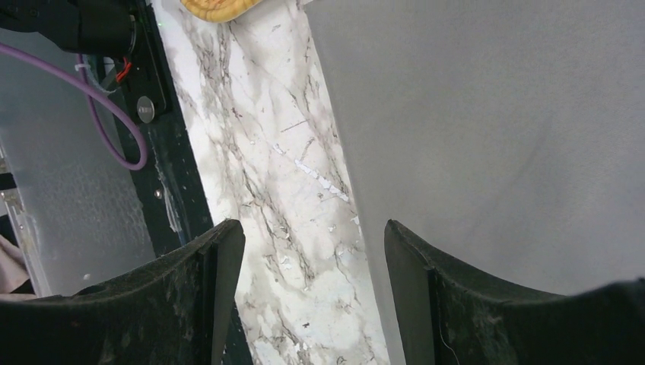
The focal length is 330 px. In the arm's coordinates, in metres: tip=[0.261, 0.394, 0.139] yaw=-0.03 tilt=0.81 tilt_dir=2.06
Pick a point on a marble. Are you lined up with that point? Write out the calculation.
Marble: pixel (245, 65)
Spot straight below the gripper: (385, 184)
Error right in the picture ≈ -0.140 m
Error up in the picture ≈ 0.097 m
Picture right, in the arm's axes = (cos(yaw), sin(yaw)) = (cos(-0.03), sin(-0.03)) = (1.000, -0.030)
Picture up, in the arm's axes = (-sin(yaw), cos(yaw)) = (0.030, 1.000)
Move = error right * picture right + error up * picture up = -0.140 * (1.000, -0.030) + 0.097 * (0.030, 1.000) = (-0.137, 0.101) m
Goal = tip + move = (0.261, 0.394) + (-0.137, 0.101) = (0.124, 0.495) m
Length of the move = sqrt((-0.137)^2 + 0.101^2) = 0.170 m
Lined up (within 0.02 m)? 0.170 >= 0.02, so no
